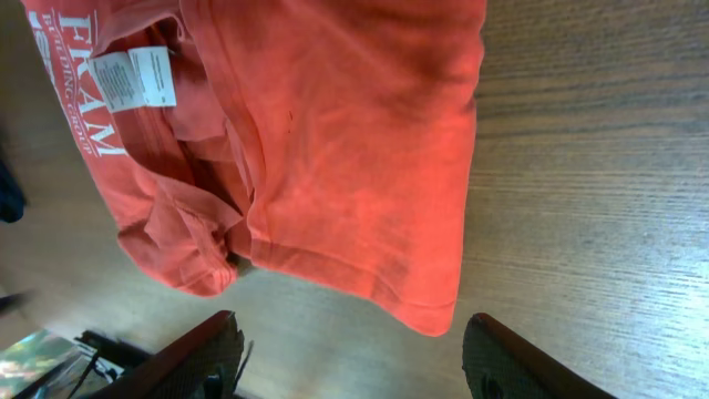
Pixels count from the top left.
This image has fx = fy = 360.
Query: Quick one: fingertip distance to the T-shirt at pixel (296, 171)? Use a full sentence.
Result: The T-shirt at pixel (296, 171) is located 134 mm from the end effector's fingertips.
